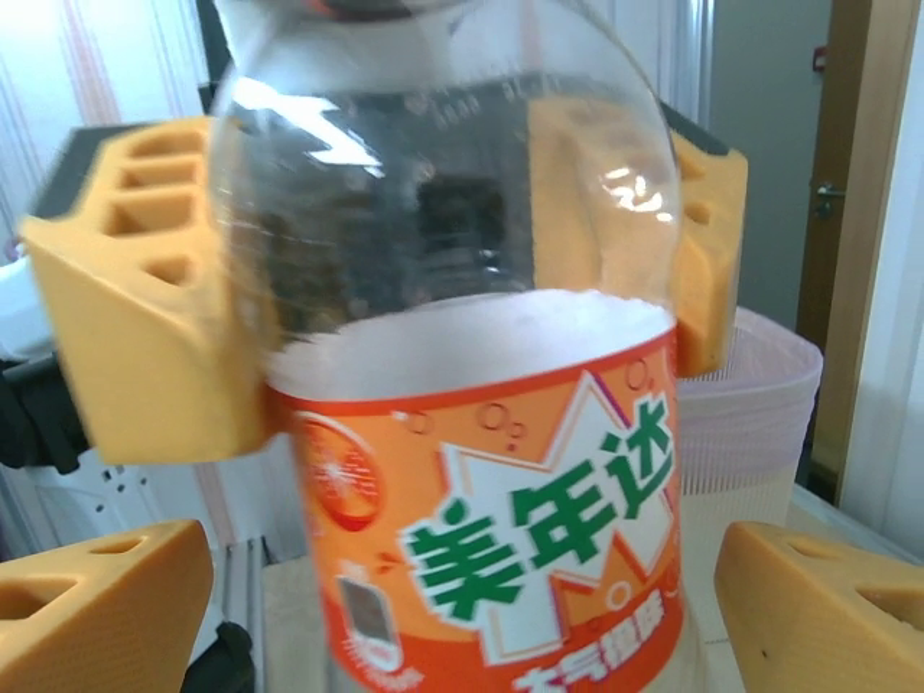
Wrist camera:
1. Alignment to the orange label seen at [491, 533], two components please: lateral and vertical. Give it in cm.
right 0.4, up 2.1
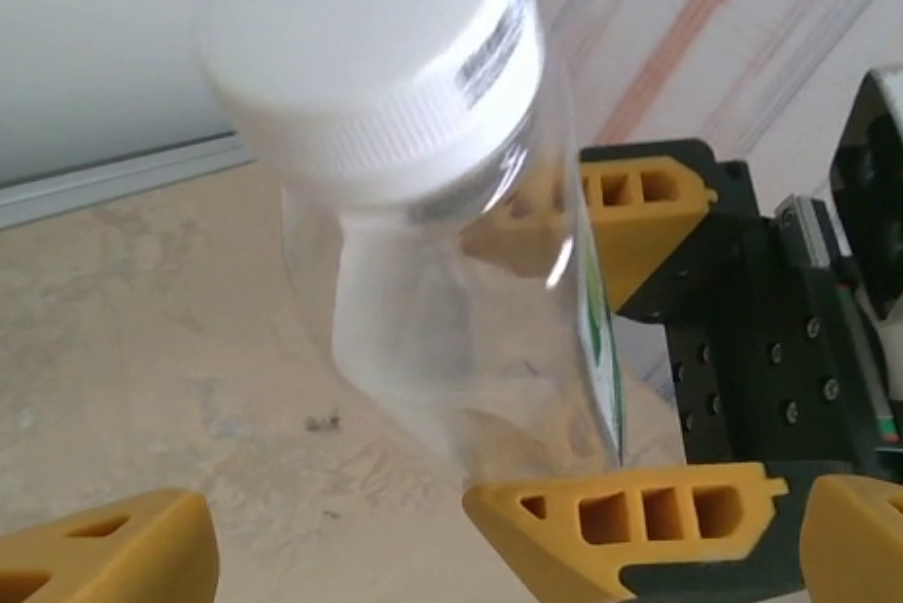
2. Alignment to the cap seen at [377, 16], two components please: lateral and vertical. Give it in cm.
left 1.4, up 5.7
